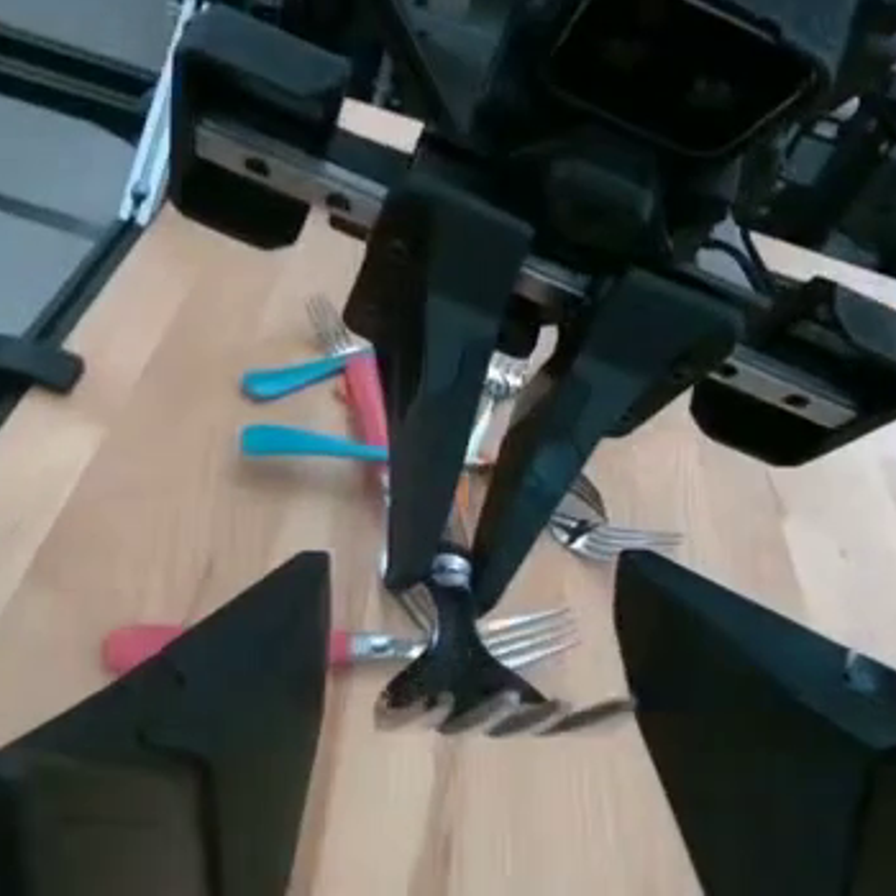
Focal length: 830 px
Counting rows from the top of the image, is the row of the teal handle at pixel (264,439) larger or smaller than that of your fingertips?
smaller

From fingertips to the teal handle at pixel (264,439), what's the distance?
roughly 30.4 cm

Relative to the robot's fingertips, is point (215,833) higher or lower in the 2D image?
lower

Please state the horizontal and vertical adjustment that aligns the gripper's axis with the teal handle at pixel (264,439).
left by 7.4 cm / down by 8.7 cm

